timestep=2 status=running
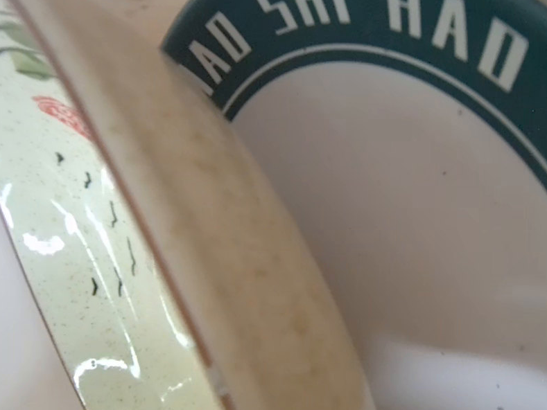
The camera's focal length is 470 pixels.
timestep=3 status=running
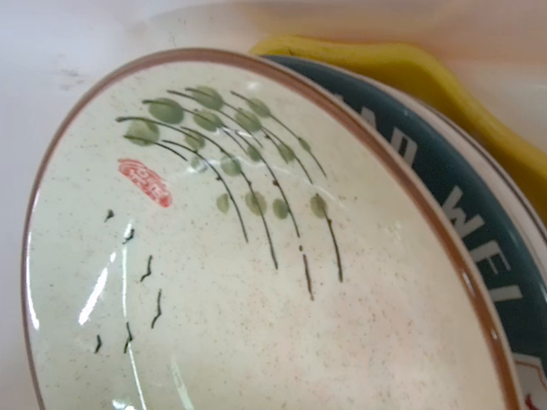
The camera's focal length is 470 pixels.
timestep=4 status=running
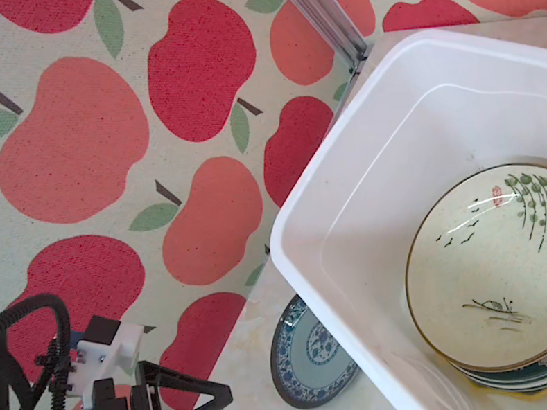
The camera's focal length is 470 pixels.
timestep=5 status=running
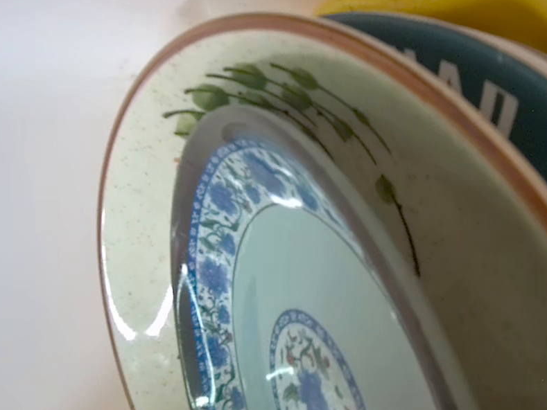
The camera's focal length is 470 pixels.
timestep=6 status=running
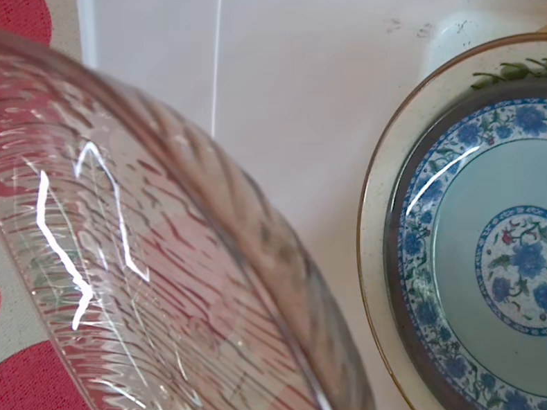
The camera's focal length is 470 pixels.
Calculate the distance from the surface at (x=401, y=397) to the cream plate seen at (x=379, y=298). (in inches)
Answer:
2
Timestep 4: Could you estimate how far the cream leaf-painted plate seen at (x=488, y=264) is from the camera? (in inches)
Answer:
16
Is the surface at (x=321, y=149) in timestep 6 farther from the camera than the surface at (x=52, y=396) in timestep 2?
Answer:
Yep.
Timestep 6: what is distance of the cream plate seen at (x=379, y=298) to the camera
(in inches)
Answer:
10
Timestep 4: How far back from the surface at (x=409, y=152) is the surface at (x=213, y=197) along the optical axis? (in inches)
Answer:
11
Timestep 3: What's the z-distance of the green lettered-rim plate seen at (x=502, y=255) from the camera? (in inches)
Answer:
4
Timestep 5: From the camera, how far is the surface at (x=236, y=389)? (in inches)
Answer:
6
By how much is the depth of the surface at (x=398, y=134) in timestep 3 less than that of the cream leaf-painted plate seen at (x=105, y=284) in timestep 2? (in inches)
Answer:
3
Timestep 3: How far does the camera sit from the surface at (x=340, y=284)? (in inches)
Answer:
5
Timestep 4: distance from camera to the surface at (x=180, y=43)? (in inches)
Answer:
27
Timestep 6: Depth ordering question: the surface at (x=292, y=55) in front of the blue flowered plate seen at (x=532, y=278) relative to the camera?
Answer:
Nope.
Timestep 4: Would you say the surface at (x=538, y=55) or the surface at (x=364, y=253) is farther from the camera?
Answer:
surface at (x=364, y=253)
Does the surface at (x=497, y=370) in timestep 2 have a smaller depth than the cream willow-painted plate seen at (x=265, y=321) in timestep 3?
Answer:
Yep.
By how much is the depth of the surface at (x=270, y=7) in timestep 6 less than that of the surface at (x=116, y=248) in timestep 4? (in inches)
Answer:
18
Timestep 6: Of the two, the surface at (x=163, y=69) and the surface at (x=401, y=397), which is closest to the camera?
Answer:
surface at (x=163, y=69)
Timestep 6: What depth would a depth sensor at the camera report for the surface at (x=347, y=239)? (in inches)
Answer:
11
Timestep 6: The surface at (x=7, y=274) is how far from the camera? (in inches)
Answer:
20
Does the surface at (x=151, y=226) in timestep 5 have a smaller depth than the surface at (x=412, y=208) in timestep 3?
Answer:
Nope.
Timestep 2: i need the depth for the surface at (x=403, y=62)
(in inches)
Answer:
4
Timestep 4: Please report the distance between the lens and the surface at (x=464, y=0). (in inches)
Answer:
24
